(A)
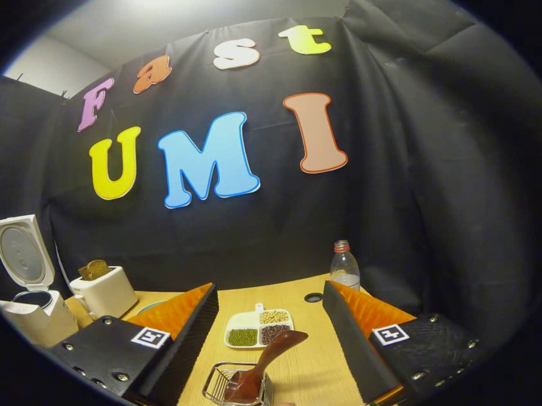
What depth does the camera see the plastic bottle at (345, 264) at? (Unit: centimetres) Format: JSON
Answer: {"value_cm": 36.1}
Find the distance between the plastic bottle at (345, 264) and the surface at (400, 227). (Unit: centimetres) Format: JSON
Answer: {"value_cm": 35.8}
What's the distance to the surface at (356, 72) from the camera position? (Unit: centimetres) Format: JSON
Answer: {"value_cm": 57.7}
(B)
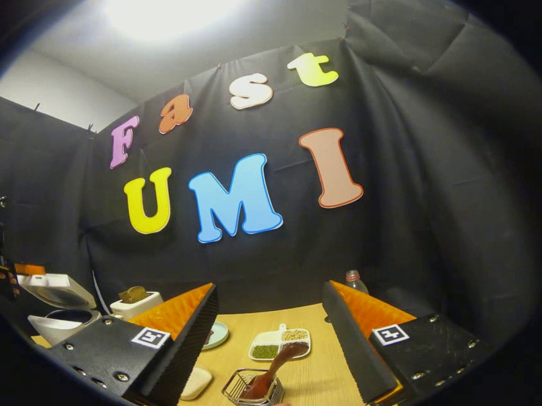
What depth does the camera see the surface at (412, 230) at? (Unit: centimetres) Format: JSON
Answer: {"value_cm": 56.4}
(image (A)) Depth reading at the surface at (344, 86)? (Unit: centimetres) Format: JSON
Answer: {"value_cm": 59.3}
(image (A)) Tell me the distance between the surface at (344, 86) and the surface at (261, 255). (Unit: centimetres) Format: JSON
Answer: {"value_cm": 72.2}
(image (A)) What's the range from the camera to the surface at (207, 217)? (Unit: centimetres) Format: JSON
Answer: {"value_cm": 63.0}
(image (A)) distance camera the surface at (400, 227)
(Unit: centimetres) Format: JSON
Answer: {"value_cm": 57.8}
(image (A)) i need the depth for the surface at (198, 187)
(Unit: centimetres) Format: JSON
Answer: {"value_cm": 62.3}
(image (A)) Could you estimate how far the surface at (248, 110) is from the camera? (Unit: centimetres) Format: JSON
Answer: {"value_cm": 61.3}
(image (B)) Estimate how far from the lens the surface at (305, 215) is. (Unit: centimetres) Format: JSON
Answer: {"value_cm": 66.9}
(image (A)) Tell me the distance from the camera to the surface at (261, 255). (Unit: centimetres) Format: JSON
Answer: {"value_cm": 63.3}
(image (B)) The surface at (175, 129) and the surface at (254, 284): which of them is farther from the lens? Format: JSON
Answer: {"value": "surface at (175, 129)"}
